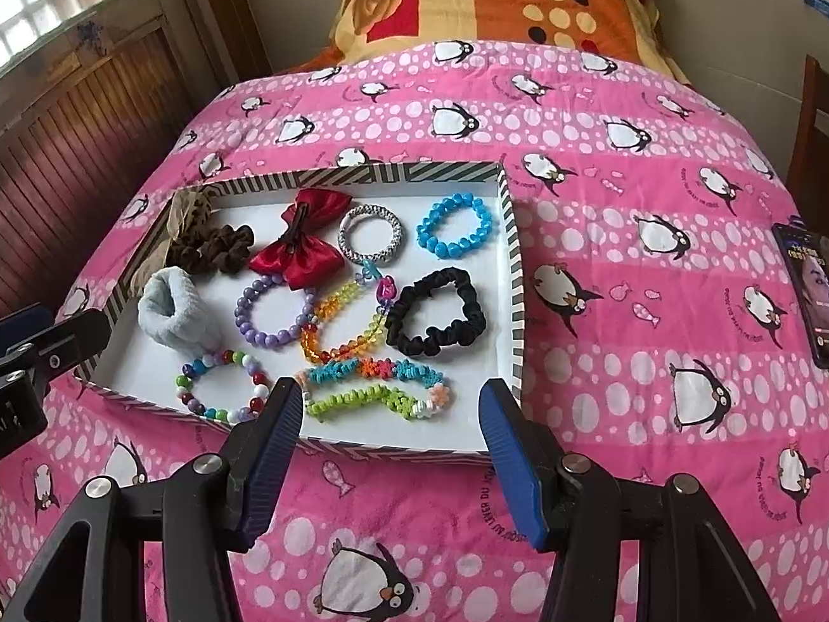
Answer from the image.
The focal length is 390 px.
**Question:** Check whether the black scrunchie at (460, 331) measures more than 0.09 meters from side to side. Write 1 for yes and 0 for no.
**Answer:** 0

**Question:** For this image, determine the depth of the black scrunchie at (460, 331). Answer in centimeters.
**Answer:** 23.6 centimeters

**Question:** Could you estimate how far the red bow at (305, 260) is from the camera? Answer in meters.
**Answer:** 0.295 meters

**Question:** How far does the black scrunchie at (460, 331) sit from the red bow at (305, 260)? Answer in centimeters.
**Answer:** 13.1 centimeters

